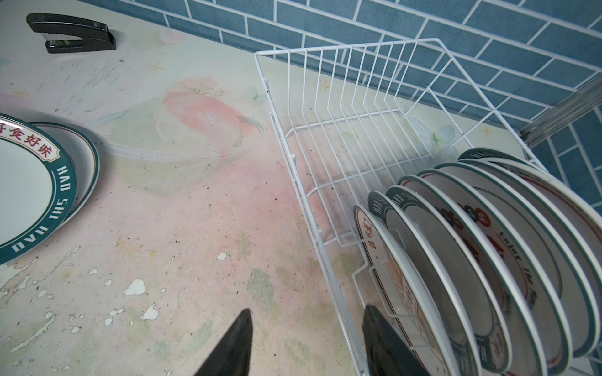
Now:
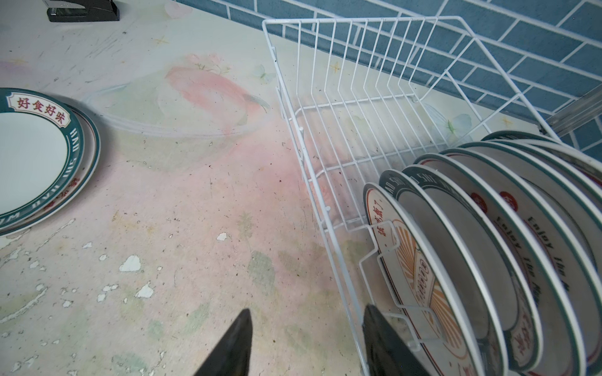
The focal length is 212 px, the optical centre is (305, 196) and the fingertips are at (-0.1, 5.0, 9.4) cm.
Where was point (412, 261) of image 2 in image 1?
[398, 277]
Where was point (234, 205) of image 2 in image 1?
[233, 225]
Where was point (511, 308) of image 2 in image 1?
[487, 317]
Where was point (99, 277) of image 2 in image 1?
[105, 302]
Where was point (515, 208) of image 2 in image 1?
[486, 224]
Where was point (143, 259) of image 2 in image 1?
[147, 282]
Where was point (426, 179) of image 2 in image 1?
[409, 197]
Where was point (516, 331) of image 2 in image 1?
[493, 337]
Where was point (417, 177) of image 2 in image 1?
[402, 195]
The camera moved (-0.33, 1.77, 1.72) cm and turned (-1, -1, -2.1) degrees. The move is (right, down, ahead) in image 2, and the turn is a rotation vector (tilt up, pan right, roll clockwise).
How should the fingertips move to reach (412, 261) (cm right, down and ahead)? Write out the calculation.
In image 1: (398, 277)
Lens distortion: small, but non-square pixels can throw off triangulation
Depth ≈ 17.4 cm
Right of the camera ≈ 8.7 cm
Down from the camera ≈ 4.9 cm
From the fingertips = (right, down, depth) - fingertips = (8.7, 4.9, 17.4) - (-0.1, 5.0, 9.4) = (8.8, -0.1, 8.0) cm
Would the fingertips close on that exact spot? no
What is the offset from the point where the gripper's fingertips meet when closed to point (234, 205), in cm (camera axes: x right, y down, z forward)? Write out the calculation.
In image 1: (233, 225)
Lens distortion: small, but non-square pixels can throw off triangulation
Depth ≈ 28.9 cm
Right of the camera = (x - centre x) · depth / focal length = (234 - 305) · 28.9 / 212 = -9.7 cm
Down from the camera = (y - centre y) · depth / focal length = (205 - 196) · 28.9 / 212 = 1.2 cm
From the fingertips = (right, down, depth) - fingertips = (-9.7, 1.2, 28.9) - (-0.1, 5.0, 9.4) = (-9.6, -3.8, 19.5) cm
Would the fingertips close on that exact spot? no
